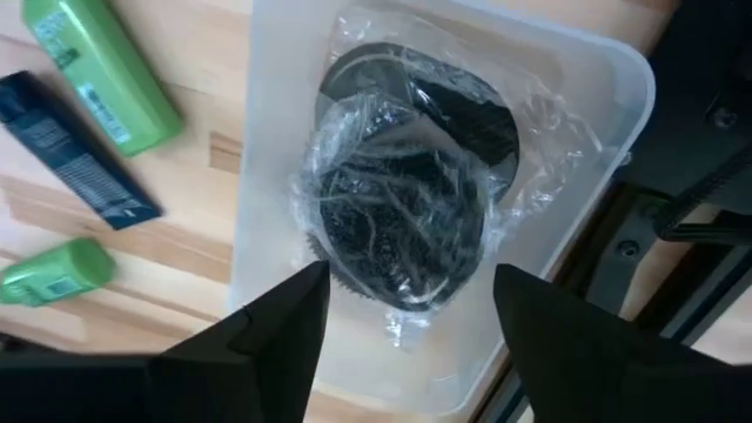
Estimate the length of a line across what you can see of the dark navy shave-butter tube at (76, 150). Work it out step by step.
Actual size ≈ 3.1 cm
Opposite edges: (55, 173), (92, 134)
Apparent size = sqrt((92 - 55)^2 + (173 - 134)^2) = 54 px
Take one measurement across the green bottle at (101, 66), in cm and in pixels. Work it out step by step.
Actual size ≈ 3.6 cm
Opposite edges: (73, 87), (132, 44)
Apparent size = sqrt((132 - 73)^2 + (87 - 44)^2) = 73 px
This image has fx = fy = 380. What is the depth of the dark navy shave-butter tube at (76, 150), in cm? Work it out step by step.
Distance from the camera = focal length * actual size / apparent size = 380 * 3.1 / 54 = 21.8 cm
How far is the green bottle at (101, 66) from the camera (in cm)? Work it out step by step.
Distance from the camera = focal length * actual size / apparent size = 380 * 3.6 / 73 = 18.7 cm
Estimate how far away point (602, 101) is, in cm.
17.6
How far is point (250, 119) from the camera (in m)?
0.210
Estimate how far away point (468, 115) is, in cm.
16.0
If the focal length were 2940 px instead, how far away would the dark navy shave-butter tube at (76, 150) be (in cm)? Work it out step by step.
Distance from the camera = focal length * actual size / apparent size = 2940 * 3.1 / 54 = 168.8 cm
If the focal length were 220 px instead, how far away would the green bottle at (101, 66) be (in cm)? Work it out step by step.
Distance from the camera = focal length * actual size / apparent size = 220 * 3.6 / 73 = 10.8 cm
